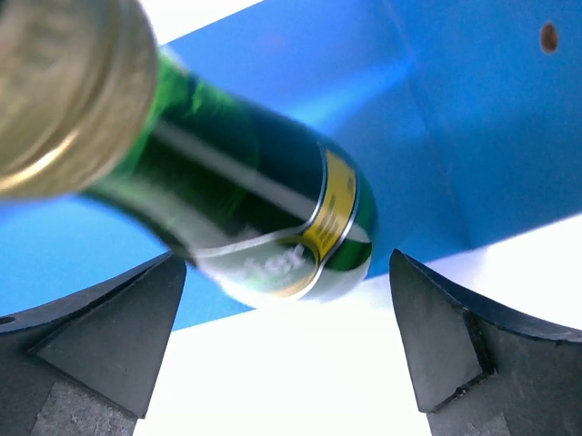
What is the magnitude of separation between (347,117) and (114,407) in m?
0.18

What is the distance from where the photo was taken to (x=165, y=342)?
12.9 centimetres

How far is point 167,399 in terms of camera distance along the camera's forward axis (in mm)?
220

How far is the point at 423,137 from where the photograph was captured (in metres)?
0.20

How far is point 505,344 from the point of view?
6.4 centimetres

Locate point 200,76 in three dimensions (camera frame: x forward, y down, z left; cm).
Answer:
(24.5, -9.6, 6.7)

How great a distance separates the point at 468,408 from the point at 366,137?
0.16 metres

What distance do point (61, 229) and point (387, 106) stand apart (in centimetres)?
23.6

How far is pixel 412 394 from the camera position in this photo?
0.19 meters

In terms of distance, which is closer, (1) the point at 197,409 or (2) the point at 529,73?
(2) the point at 529,73

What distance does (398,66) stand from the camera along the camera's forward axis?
0.21m

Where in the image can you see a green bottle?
(255, 210)

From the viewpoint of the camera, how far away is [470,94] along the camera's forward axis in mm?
122

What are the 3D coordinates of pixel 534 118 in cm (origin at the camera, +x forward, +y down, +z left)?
(8.7, -2.4, -5.8)

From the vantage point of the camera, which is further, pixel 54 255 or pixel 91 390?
pixel 54 255

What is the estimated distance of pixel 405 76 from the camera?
210 millimetres

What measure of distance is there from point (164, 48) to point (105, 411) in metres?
0.24

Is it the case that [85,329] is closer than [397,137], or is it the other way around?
[85,329]
